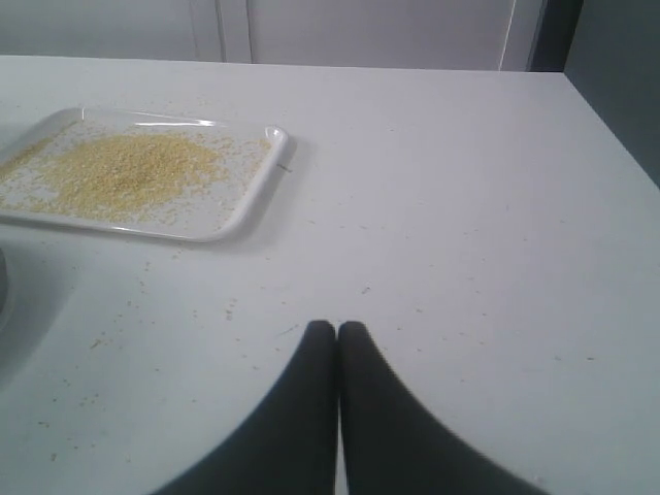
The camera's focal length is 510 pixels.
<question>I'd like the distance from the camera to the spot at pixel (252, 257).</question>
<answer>Roughly 372 millimeters from the viewpoint.</answer>
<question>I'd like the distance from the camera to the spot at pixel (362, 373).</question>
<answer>Roughly 91 millimeters from the viewpoint.</answer>
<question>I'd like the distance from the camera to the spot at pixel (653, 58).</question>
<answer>Roughly 482 millimeters from the viewpoint.</answer>
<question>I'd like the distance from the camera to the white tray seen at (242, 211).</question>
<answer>Roughly 409 millimeters from the viewpoint.</answer>
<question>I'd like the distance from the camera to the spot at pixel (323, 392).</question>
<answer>Roughly 93 millimeters from the viewpoint.</answer>
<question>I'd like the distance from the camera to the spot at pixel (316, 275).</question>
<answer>Roughly 357 millimeters from the viewpoint.</answer>
